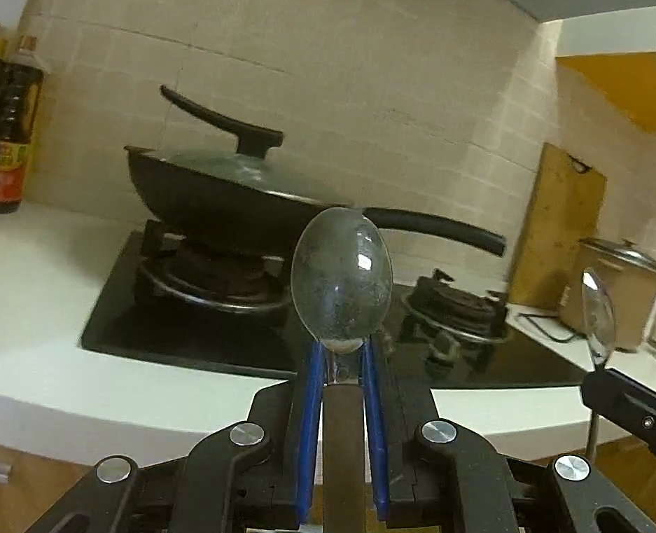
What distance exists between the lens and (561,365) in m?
0.634

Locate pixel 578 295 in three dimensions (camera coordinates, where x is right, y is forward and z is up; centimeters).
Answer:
(61.8, 93.6, -7.9)

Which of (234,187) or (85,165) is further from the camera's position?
(85,165)

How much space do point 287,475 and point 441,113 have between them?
0.975 meters

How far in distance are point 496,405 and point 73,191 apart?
80.0cm

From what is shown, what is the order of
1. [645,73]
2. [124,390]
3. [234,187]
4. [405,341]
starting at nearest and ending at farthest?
[124,390] < [234,187] < [405,341] < [645,73]

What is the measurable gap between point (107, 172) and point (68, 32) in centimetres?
29.7

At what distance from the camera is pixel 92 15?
63.3cm

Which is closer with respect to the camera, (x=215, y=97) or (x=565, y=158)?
(x=215, y=97)

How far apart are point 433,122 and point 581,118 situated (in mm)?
541

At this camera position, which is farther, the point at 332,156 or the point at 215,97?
the point at 332,156

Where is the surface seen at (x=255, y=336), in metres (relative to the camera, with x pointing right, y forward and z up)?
(-0.078, 0.460, -0.076)

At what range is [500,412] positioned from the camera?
436 mm

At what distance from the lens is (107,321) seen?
37.5 centimetres

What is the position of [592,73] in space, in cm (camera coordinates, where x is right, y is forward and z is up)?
(74.8, 96.2, 53.9)

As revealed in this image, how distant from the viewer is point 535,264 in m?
1.095

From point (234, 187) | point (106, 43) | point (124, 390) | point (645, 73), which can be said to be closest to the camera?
point (124, 390)

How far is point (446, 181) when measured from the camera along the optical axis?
980 millimetres

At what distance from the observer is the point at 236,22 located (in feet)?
2.399

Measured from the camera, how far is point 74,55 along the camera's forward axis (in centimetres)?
64.7

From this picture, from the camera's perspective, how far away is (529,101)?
99.0 cm

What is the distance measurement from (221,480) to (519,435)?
0.432m

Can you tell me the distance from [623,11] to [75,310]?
1.265 metres
